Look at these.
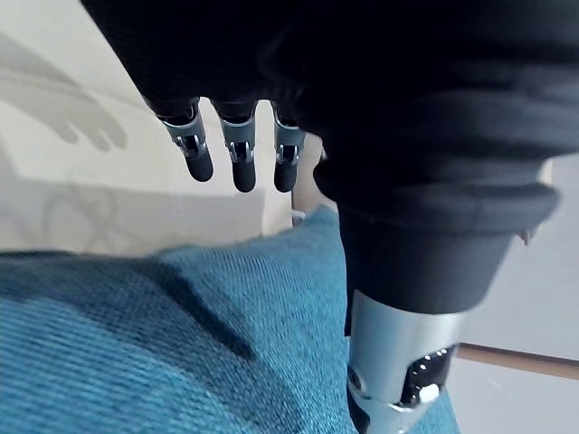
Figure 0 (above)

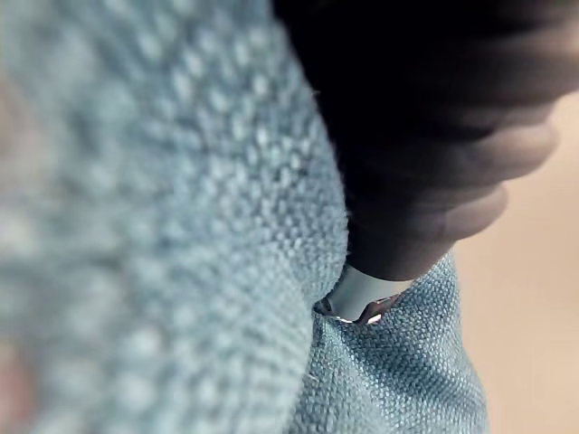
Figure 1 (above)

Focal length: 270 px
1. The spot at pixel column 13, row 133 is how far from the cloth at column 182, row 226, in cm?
2.7
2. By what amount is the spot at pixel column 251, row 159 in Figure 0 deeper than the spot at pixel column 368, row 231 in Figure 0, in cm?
10.3
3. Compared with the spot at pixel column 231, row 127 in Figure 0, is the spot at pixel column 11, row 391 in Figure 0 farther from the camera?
no
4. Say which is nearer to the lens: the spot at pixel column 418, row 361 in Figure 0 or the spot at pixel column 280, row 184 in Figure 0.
spot at pixel column 418, row 361 in Figure 0
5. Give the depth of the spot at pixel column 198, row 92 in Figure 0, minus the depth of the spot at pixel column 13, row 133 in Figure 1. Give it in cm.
3.8
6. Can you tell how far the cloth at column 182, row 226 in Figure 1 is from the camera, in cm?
5.4
